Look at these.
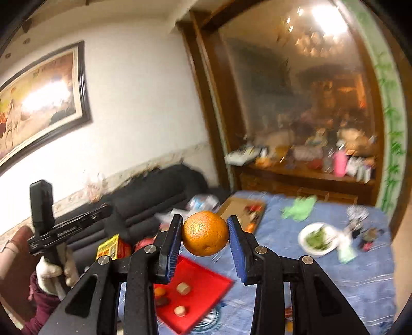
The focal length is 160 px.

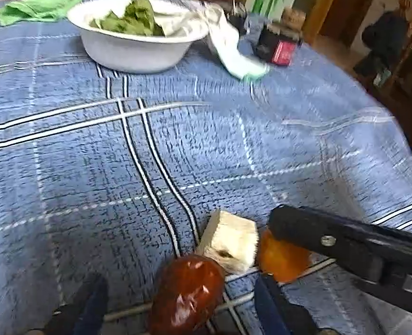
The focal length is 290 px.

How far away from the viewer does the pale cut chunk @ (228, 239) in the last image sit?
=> 0.146 m
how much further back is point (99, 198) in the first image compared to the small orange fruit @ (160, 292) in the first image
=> 0.794 m
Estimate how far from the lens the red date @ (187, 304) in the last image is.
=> 0.122 m
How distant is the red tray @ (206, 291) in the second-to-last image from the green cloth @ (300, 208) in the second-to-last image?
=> 0.536 m
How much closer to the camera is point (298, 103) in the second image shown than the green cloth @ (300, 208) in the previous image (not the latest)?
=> 0.280 m
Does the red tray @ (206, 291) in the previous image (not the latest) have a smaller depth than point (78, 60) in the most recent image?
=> No
